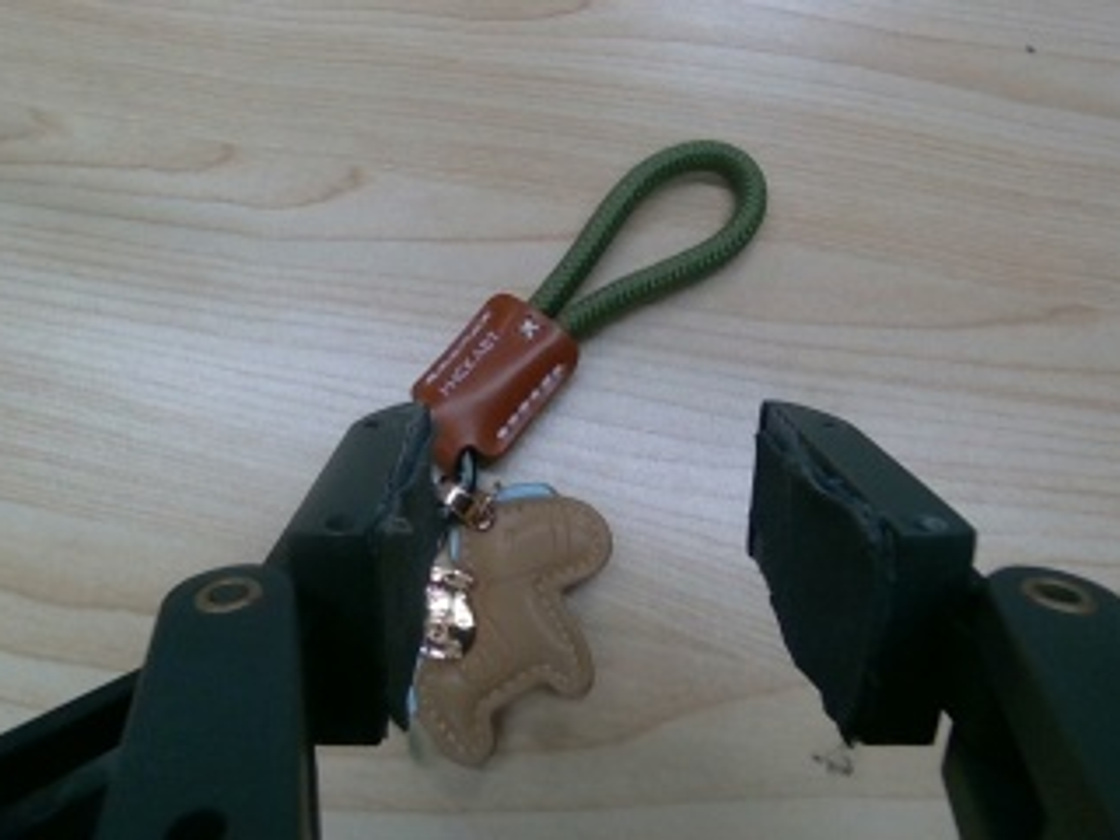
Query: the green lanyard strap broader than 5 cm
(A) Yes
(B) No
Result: B
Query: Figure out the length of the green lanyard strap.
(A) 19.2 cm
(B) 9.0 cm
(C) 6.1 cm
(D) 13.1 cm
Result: C
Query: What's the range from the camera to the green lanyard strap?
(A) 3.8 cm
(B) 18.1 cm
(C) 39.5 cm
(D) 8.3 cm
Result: B
